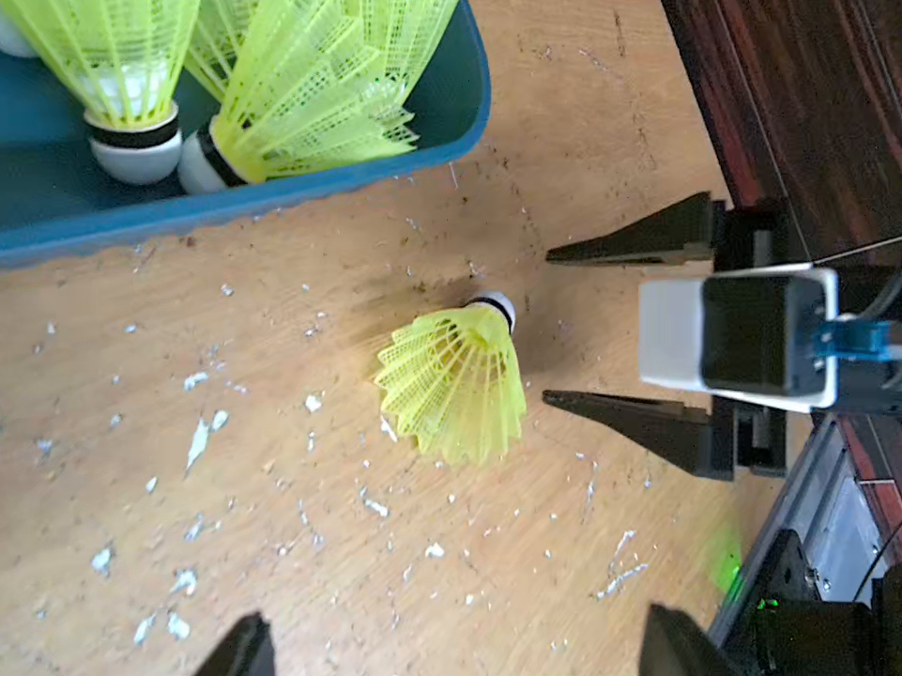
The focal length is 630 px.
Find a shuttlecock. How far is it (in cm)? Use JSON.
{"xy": [450, 380], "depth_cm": 29.6}
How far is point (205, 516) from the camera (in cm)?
20.9
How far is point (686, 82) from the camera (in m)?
0.631
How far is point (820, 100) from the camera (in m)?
0.617
